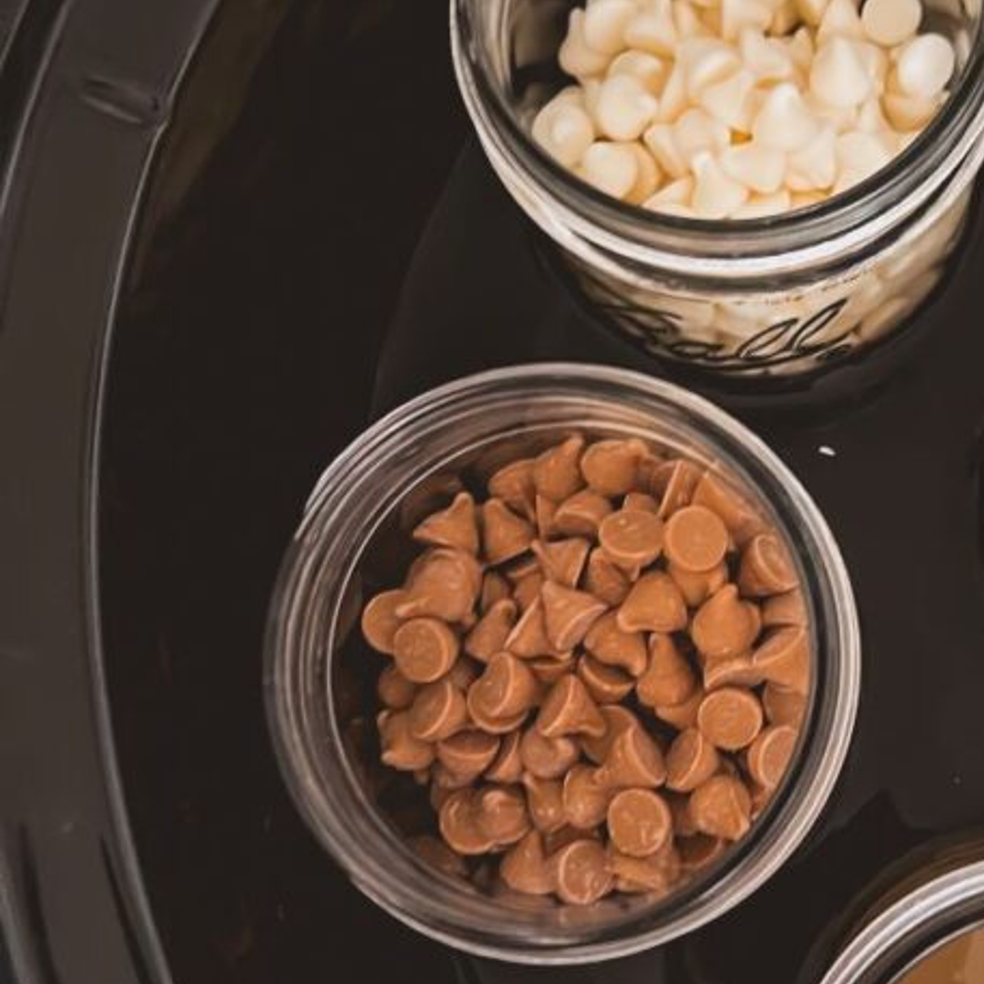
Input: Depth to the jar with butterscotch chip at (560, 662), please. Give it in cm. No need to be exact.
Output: 38 cm
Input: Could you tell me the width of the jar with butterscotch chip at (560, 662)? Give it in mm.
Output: 83 mm
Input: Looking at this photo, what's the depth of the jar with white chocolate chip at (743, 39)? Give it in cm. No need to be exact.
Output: 38 cm
